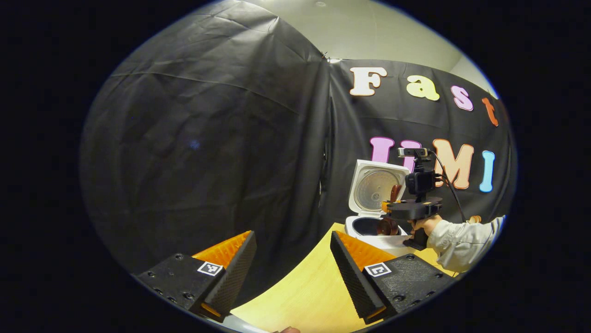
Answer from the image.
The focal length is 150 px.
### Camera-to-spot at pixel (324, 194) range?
39.3 in, roughly.

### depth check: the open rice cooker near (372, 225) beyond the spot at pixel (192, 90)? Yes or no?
yes

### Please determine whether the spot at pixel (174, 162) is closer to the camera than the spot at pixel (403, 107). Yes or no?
yes

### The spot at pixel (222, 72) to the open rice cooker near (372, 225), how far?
Around 32.2 in, point to point.

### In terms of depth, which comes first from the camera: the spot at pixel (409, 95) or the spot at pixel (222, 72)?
It looks like the spot at pixel (222, 72) is nearer.

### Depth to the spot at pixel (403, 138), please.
That's 28.3 in.

